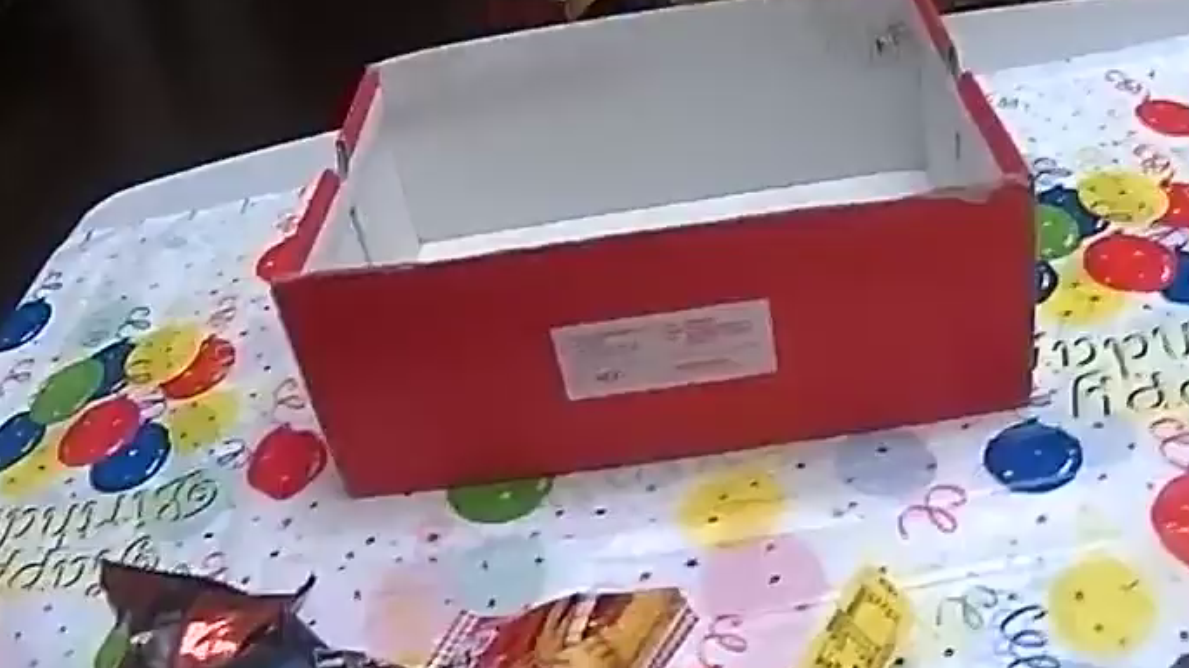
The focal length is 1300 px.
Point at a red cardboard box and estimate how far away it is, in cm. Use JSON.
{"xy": [728, 287], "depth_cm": 46.1}
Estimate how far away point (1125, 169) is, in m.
0.65
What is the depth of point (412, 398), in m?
0.48
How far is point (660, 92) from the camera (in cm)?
64.0
